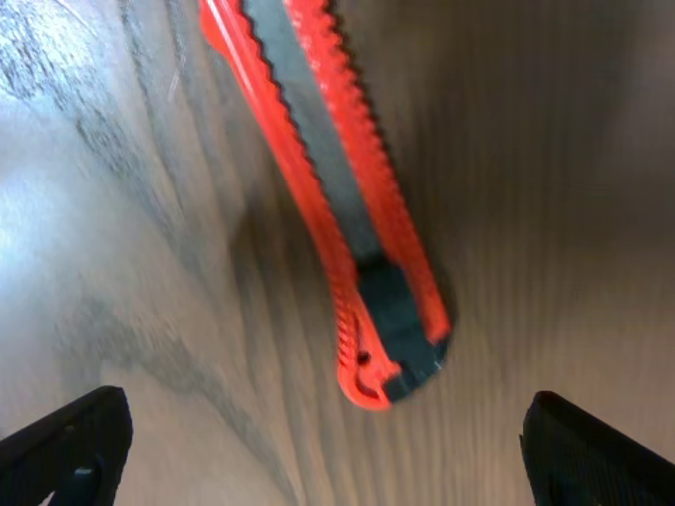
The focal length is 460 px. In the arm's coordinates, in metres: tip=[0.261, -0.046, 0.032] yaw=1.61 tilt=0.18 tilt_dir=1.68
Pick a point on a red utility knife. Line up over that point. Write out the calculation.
Red utility knife: pixel (274, 37)
Where the gripper would land: (293, 301)
Gap right in the image ≈ -0.004 m
Gap up in the image ≈ 0.072 m
Image right, in the arm's axes = (cos(yaw), sin(yaw)) = (cos(1.61), sin(1.61)) = (-0.039, 0.999)
Image up, in the arm's axes = (-sin(yaw), cos(yaw)) = (-0.999, -0.039)
Move = gap right · image right + gap up · image up = -0.004 · (-0.039, 0.999) + 0.072 · (-0.999, -0.039) = (-0.072, -0.007) m
Goal = tip + move = (0.261, -0.046) + (-0.072, -0.007) = (0.189, -0.053) m
Length of the move = √((-0.072)² + (-0.007)²) = 0.072 m
Lined up already (within 0.02 m)? 0.072 ≥ 0.02, so no
